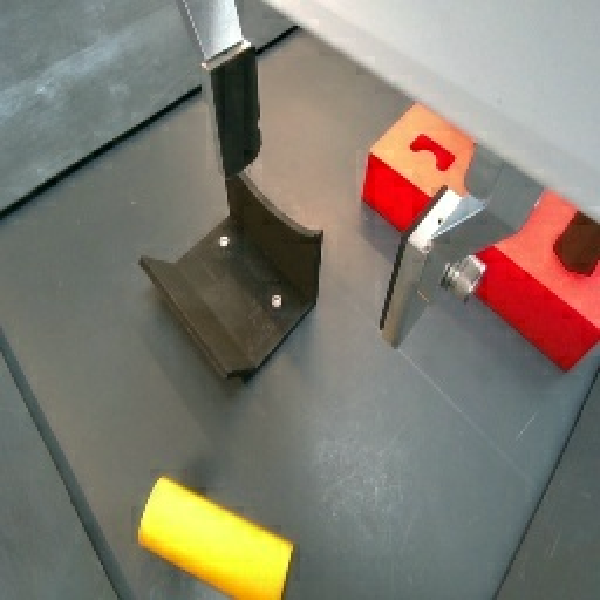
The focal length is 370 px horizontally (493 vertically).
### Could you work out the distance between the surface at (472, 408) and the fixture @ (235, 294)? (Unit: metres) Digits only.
0.217

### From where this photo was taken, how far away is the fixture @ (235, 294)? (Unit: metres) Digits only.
0.339

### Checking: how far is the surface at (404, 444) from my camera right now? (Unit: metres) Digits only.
0.288

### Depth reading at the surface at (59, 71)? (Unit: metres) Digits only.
0.404

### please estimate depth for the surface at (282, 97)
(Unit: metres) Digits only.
0.485

